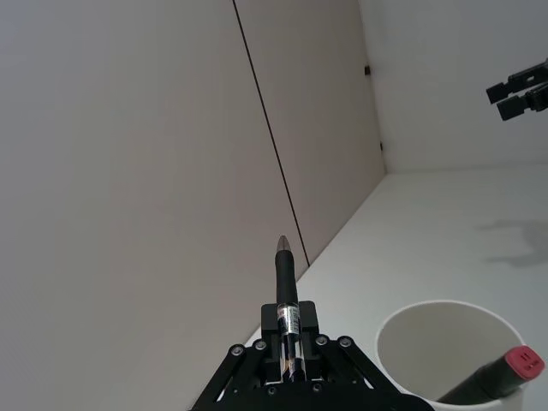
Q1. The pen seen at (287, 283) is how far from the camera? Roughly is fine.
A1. Around 0.18 meters

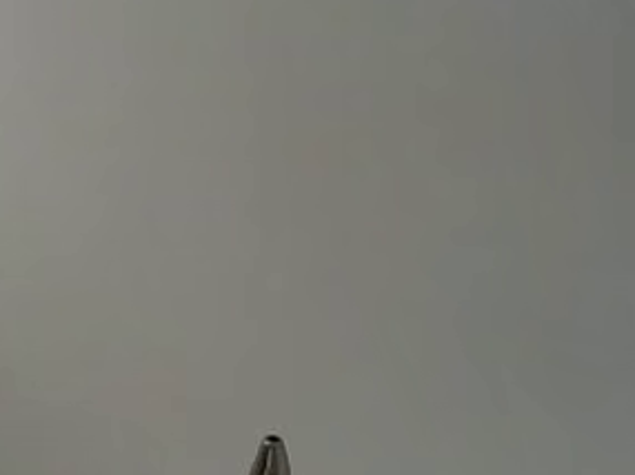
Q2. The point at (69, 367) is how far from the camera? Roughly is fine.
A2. Around 0.52 meters

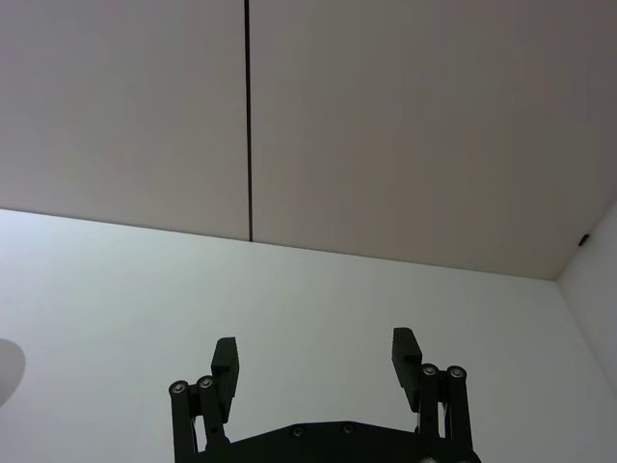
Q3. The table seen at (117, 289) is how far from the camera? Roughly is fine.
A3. Around 0.44 meters

